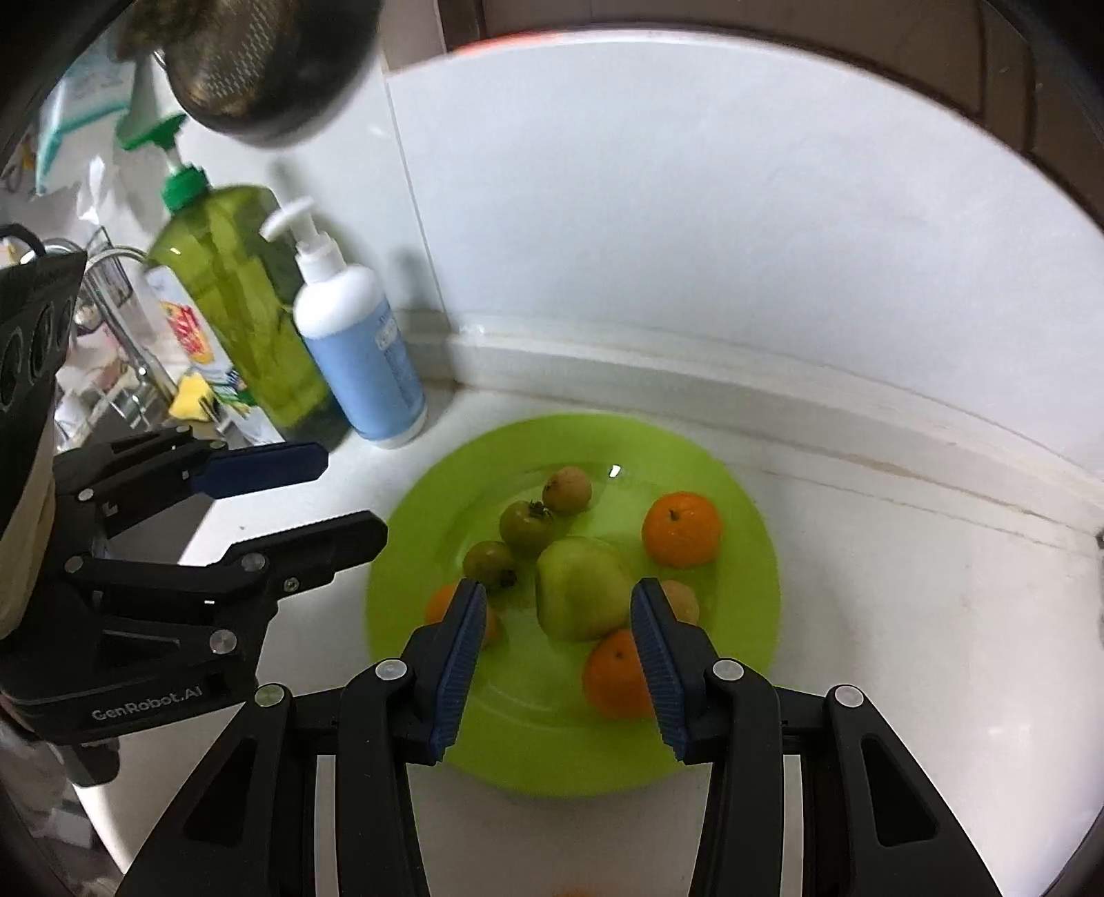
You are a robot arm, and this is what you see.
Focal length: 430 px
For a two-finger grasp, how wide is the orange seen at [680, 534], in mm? about 41 mm
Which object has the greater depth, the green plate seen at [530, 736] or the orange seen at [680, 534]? the orange
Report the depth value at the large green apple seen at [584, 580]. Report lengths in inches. about 7.0 in
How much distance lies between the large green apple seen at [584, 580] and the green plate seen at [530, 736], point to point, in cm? about 8.0 cm
